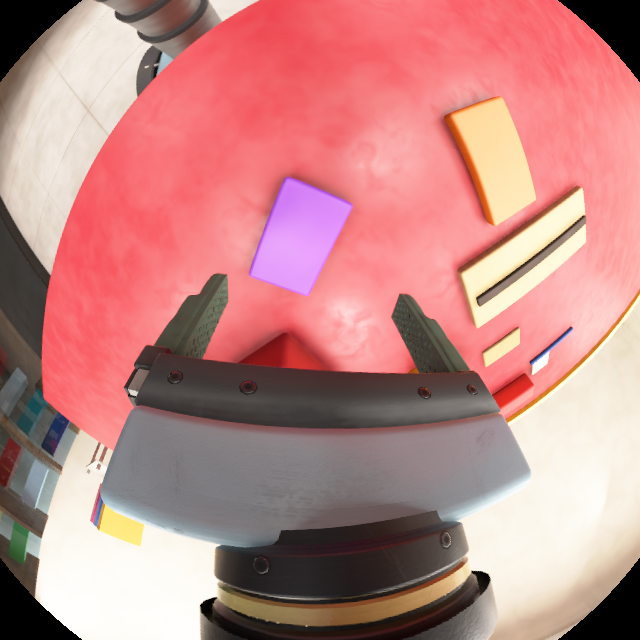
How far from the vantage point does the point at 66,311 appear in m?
0.251

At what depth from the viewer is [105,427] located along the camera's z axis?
1.552 feet

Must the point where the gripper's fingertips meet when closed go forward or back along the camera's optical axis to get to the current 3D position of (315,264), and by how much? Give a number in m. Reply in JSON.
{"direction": "forward", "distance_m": 0.087}

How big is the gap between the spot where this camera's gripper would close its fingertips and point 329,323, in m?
0.151

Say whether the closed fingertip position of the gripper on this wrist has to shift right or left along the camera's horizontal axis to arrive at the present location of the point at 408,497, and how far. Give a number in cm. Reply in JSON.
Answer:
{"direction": "right", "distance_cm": 2.2}

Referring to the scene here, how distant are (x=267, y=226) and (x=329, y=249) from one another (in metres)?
0.065

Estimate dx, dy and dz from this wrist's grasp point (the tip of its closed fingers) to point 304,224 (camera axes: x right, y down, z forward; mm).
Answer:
(-11, -75, 62)

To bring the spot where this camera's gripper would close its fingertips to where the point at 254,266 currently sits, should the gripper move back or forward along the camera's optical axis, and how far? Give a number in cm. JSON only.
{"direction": "forward", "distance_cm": 8.3}

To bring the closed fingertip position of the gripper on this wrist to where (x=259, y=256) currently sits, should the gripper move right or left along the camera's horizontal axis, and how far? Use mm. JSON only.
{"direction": "left", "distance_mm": 57}

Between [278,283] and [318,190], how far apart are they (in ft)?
0.339

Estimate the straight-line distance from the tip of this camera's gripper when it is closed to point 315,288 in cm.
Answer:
12.1

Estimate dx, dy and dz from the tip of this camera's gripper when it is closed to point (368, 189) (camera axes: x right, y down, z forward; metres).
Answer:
(0.051, -0.114, 0.059)

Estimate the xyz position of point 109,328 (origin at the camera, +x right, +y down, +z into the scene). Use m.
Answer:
(-0.335, 0.014, 0.279)

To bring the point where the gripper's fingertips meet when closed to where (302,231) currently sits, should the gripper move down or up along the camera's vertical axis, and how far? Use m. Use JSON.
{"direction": "up", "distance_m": 0.069}

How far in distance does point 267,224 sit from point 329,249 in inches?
2.58

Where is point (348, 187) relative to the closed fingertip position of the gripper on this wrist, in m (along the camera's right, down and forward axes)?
(0.031, -0.114, 0.057)

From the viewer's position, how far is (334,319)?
0.297 metres

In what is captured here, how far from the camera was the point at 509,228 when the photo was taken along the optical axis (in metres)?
0.232

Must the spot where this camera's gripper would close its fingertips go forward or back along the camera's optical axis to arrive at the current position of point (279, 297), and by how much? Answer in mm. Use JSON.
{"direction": "forward", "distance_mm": 123}

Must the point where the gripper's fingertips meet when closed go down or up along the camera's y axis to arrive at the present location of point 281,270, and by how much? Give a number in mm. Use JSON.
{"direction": "up", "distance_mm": 35}
